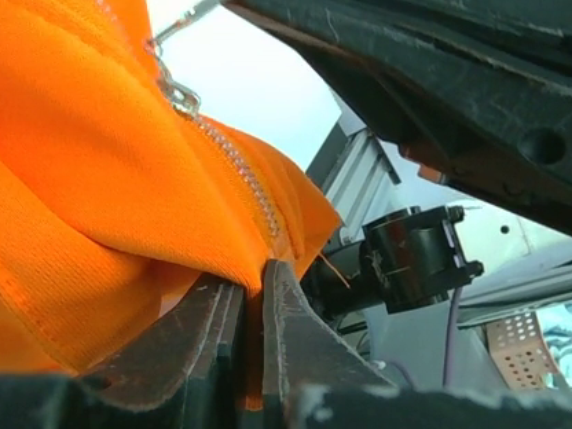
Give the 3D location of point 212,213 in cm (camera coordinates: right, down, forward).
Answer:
(-1.5, 0.0, 12.5)

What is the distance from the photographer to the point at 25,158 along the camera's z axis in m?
0.129

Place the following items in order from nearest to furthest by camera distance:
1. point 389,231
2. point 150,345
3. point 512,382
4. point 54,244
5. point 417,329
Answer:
point 150,345 → point 54,244 → point 389,231 → point 417,329 → point 512,382

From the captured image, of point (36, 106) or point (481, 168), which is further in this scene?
point (481, 168)

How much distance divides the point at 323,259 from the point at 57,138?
1.413 feet

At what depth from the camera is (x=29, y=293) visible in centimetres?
12.3

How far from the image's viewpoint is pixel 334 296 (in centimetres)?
54.4

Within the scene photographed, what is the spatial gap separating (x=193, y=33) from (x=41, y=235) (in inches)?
18.08

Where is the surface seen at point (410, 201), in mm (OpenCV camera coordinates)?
(174, -18, 840)

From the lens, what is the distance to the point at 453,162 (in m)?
0.174

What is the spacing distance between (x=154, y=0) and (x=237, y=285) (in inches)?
18.05

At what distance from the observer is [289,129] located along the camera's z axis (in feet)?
2.113

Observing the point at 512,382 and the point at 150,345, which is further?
the point at 512,382

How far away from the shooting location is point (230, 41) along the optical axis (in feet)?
1.969

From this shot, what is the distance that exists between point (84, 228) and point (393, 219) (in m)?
0.391

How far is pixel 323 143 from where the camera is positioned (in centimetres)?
71.8

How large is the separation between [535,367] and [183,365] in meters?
0.923

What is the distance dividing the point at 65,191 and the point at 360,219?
1.973 ft

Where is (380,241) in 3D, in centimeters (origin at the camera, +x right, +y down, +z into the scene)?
(7.8, 2.2, 49.6)

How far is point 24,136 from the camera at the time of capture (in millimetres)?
128

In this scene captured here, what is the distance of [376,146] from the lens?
0.821 m

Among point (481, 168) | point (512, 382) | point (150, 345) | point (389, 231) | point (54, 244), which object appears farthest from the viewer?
point (512, 382)

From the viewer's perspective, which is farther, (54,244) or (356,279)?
(356,279)
